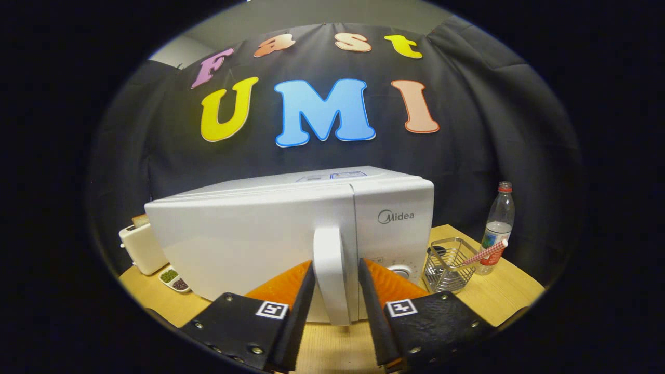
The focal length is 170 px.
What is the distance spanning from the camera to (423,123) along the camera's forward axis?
55.5 centimetres

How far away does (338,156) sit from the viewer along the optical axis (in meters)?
0.564

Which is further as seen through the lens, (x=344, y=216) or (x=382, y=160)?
(x=382, y=160)

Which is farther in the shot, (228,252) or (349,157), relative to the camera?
(349,157)

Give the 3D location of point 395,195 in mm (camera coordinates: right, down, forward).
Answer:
(45, 2, 129)

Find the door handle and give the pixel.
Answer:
[331,275]

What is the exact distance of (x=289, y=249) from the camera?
0.138 metres

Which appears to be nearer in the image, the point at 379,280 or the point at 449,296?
the point at 449,296

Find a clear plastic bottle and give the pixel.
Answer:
(496,228)

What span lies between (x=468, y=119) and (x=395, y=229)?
2.477 feet

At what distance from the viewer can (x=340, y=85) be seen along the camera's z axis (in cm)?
52.7

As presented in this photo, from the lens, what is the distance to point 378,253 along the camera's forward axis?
0.139 meters

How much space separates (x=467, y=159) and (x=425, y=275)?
1.875 feet

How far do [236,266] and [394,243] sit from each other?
0.164 m

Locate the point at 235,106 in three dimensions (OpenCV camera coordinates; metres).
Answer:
(-0.415, -0.404, 0.509)

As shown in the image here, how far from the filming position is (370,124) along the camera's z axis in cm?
55.1

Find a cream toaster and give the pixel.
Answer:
(141, 248)

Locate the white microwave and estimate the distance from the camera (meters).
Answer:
(291,228), 0.135 meters

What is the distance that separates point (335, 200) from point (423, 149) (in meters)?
0.576

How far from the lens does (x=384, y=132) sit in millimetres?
556

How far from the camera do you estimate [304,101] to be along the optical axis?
529 millimetres

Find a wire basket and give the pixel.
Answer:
(448, 264)

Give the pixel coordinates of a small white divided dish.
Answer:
(174, 281)
